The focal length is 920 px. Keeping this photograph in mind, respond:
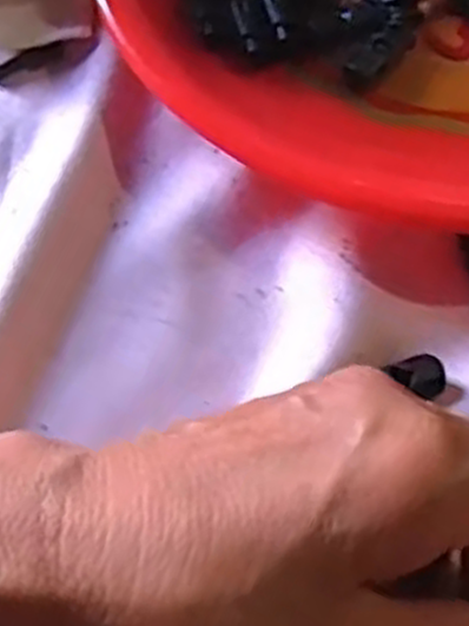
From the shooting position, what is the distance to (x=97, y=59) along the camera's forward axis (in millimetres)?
323

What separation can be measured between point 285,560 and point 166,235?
14.0 centimetres

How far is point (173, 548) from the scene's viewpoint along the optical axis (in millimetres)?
190

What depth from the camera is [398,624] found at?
0.699ft

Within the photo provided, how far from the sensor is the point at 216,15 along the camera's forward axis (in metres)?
0.329

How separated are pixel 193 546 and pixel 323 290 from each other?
0.412ft

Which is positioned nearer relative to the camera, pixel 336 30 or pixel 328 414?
pixel 328 414

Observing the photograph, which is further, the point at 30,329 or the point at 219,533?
the point at 30,329

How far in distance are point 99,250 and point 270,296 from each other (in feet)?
0.189

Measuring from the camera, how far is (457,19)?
0.344 metres

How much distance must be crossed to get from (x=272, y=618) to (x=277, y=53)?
0.207 meters

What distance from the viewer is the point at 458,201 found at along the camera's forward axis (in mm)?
313

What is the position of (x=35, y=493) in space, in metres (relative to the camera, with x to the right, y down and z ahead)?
(-0.044, 0.040, 0.198)

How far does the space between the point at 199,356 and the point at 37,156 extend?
3.53 inches

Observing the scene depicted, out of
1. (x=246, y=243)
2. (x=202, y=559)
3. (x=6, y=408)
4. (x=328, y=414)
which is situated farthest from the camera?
(x=246, y=243)

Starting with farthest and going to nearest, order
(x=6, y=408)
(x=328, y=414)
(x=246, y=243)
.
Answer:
(x=246, y=243) > (x=6, y=408) > (x=328, y=414)

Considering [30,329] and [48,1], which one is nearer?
[30,329]

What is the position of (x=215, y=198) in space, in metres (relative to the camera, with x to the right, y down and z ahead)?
(-0.007, -0.038, 0.310)

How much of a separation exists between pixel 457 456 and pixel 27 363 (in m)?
0.136

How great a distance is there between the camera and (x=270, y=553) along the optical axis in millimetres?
192

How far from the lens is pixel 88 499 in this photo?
0.651 ft

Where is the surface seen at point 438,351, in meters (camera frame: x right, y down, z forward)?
(0.064, 0.012, 0.299)

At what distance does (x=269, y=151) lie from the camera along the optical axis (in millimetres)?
317
